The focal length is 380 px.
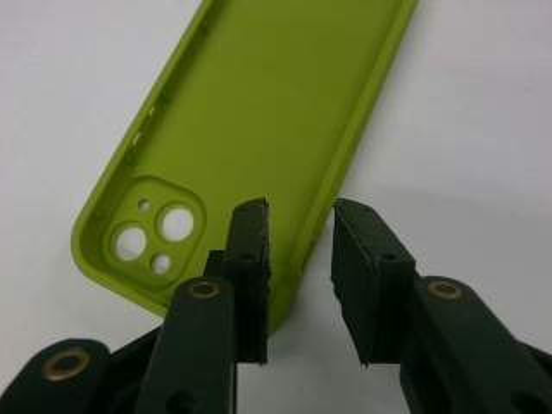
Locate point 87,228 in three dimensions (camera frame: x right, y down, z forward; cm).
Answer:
(-6.7, 0.8, 13.0)

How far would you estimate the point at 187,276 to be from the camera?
0.418 ft

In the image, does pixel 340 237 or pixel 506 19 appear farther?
pixel 506 19

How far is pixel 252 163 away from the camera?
0.442 ft

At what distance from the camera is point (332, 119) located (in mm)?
134

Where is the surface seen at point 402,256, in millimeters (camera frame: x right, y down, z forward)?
(25, 10, 73)

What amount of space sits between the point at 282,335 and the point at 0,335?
0.104m

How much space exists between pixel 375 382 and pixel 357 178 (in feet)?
0.213

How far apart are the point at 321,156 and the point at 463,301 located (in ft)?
0.247

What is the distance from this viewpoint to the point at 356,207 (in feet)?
0.306

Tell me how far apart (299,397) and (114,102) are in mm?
132

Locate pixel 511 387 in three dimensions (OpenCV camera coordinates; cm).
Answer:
(3.0, 2.3, 4.8)

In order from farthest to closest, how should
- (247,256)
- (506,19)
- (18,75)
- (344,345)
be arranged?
(18,75) → (506,19) → (344,345) → (247,256)

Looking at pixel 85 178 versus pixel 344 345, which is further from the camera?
pixel 85 178

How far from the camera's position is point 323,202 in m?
0.121

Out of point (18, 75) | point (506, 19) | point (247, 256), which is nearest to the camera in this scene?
point (247, 256)

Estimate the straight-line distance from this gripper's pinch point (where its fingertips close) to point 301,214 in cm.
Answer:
1.6

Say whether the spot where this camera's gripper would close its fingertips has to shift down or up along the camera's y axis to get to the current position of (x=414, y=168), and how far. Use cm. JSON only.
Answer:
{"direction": "up", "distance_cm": 2.2}

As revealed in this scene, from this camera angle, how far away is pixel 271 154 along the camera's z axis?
5.29 inches

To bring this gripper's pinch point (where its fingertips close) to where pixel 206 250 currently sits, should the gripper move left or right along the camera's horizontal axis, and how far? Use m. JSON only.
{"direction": "left", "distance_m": 0.031}

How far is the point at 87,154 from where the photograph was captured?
14.8cm

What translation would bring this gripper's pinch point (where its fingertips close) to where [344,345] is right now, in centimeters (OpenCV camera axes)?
(1.5, 3.5, 0.4)

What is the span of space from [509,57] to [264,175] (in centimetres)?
9.6

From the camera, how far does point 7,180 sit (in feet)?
0.495

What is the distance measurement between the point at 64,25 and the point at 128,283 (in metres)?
0.126

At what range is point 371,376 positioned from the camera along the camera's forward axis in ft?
0.372

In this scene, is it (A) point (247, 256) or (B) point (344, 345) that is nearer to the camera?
(A) point (247, 256)
